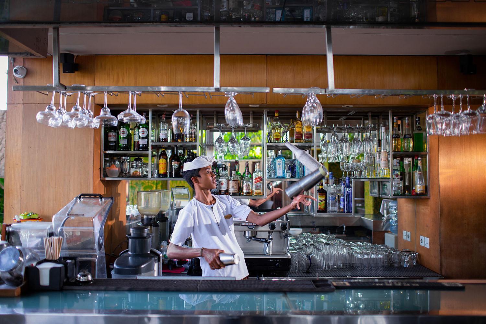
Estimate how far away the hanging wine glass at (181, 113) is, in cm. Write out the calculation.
Edges: (180, 91), (180, 134)
True span ≈ 26.2 cm
Apparent span = 134 − 91 = 43 px
Focal length ≈ 370 px
Distance from the camera = focal length × true span / apparent span = 370 × 26.2 / 43 = 225.4 cm
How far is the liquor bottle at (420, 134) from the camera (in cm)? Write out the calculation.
Edges: (419, 116), (419, 151)
True span ≈ 36.6 cm
Apparent span = 151 − 116 = 35 px
Distance from the camera = focal length × true span / apparent span = 370 × 36.6 / 35 = 386.9 cm
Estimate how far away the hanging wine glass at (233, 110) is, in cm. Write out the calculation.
Edges: (227, 94), (236, 127)
True span ≈ 20.7 cm
Apparent span = √((236 − 227)² + (127 − 94)²) = 34 px
Distance from the camera = focal length × true span / apparent span = 370 × 20.7 / 34 = 225.3 cm
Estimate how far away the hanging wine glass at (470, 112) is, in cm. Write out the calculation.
Edges: (467, 95), (474, 133)
True span ≈ 25.0 cm
Apparent span = √((474 − 467)² + (133 − 95)²) = 39 px
Distance from the camera = focal length × true span / apparent span = 370 × 25.0 / 39 = 237.2 cm
